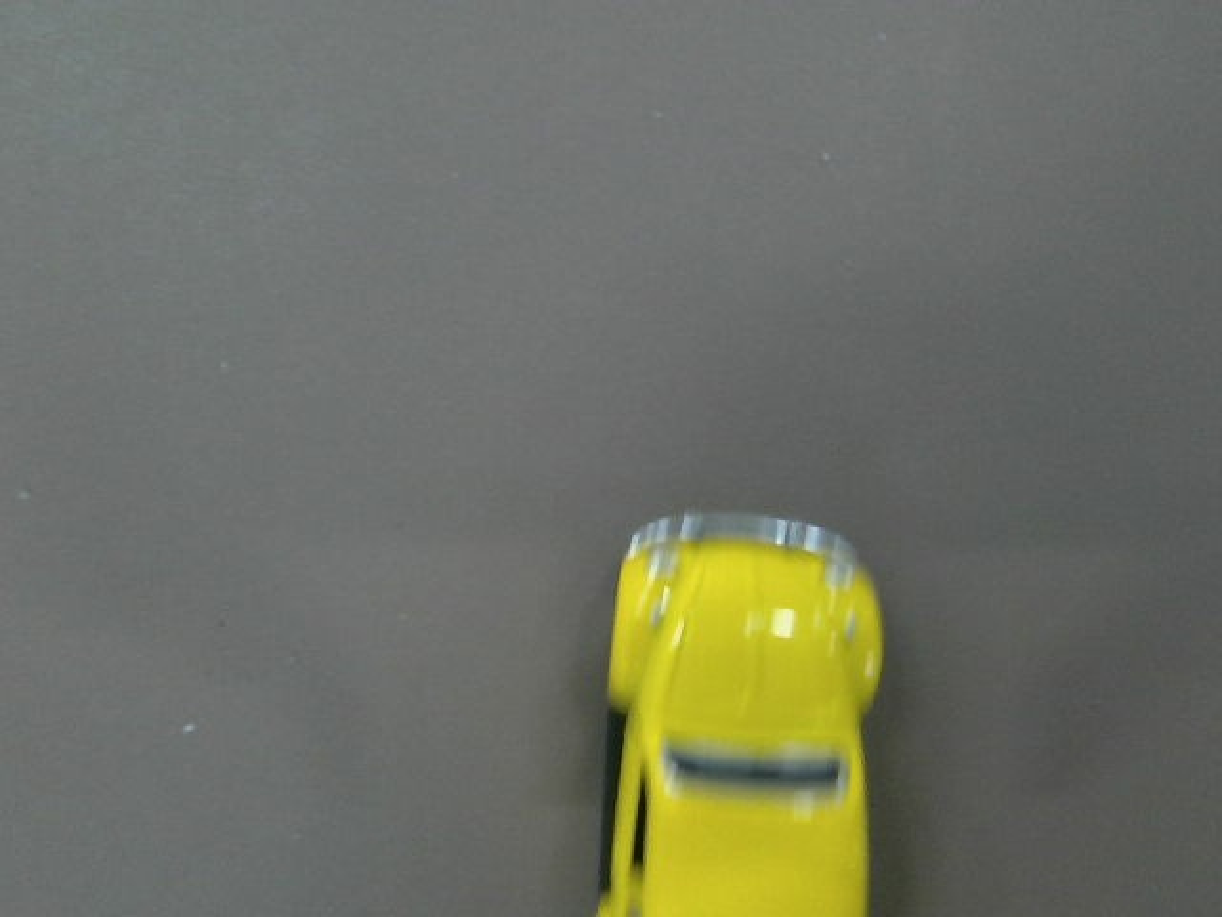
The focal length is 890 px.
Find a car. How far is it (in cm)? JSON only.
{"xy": [749, 621], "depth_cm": 14.0}
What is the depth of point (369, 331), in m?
0.177
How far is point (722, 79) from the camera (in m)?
0.182
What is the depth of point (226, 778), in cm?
17.1
